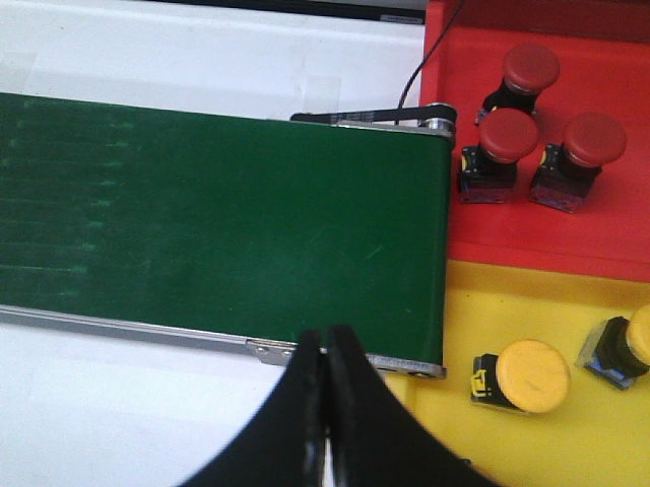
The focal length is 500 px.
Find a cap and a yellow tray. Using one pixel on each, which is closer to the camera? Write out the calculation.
Cap: at (531, 369), depth ≈ 26.6 cm
Yellow tray: at (590, 443), depth ≈ 31.8 cm
Compare the depths: 26.6 < 31.8
Answer: cap
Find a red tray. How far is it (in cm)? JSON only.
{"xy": [603, 238], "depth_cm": 37.2}
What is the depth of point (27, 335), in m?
0.360
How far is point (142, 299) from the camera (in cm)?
29.3
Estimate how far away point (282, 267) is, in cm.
29.9
